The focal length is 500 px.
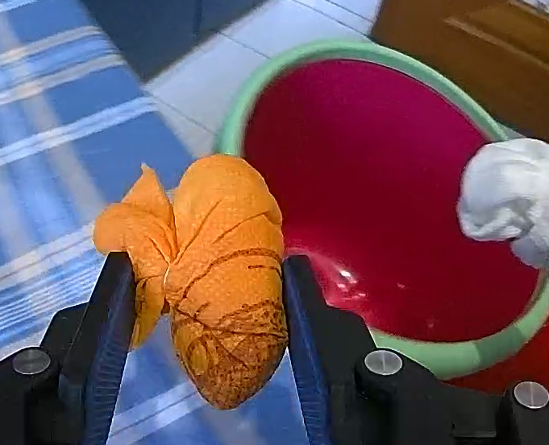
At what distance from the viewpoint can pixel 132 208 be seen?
0.125 metres

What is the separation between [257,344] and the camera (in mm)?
107

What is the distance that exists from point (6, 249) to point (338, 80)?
0.886 ft

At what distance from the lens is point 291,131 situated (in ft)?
1.285

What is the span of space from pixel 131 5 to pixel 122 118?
2.215 ft

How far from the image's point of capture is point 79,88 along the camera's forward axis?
271mm

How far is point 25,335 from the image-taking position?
0.187 meters

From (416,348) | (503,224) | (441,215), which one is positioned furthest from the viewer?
(441,215)

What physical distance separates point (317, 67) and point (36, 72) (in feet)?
0.651

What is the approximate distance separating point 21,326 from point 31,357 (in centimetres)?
13.3

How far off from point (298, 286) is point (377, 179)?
365 mm

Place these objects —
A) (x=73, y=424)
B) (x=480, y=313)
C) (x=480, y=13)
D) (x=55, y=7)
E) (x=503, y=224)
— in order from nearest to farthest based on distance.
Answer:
(x=73, y=424) → (x=503, y=224) → (x=55, y=7) → (x=480, y=313) → (x=480, y=13)

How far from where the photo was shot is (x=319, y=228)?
52.7 cm

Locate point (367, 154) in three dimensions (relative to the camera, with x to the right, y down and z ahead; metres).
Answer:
(0.083, -0.059, 0.437)

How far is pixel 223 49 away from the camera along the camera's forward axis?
3.814 feet

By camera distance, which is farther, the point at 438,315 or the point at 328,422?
the point at 438,315

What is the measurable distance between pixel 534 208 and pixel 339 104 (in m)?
0.242

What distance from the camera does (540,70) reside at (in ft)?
3.365

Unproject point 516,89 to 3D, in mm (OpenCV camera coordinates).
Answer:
(604, -299, 1092)

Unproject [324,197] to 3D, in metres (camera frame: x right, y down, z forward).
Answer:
(0.049, -0.024, 0.490)

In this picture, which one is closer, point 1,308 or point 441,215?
point 1,308

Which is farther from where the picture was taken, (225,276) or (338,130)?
(338,130)

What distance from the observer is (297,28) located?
126.8cm
